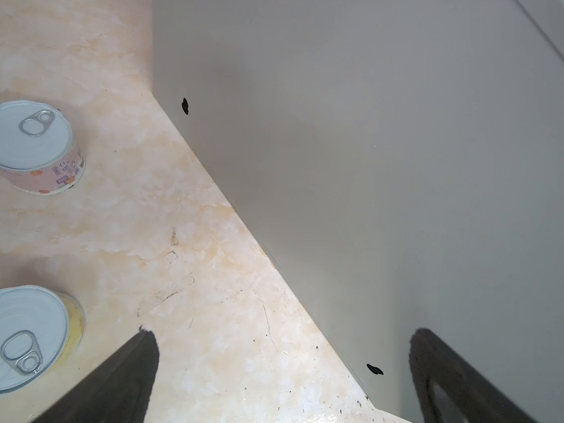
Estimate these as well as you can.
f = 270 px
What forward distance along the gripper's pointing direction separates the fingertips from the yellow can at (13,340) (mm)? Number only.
84
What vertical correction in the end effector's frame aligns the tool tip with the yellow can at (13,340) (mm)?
down: 106
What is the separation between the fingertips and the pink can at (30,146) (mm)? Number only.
314
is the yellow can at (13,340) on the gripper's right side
No.
